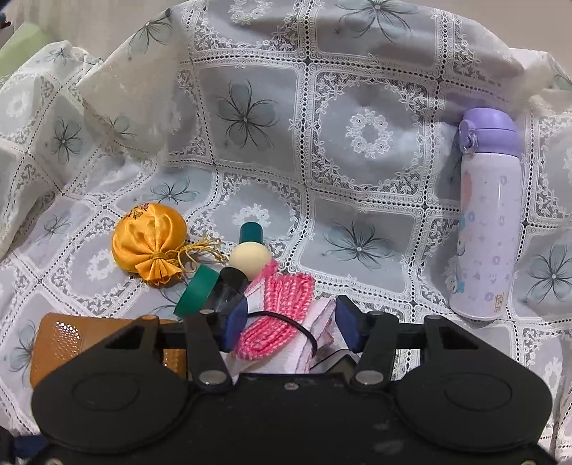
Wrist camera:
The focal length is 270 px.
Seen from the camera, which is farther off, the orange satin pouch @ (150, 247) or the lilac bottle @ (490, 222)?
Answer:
the orange satin pouch
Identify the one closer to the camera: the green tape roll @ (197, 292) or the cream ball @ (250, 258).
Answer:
the green tape roll
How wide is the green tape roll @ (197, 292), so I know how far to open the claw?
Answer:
1.7 cm
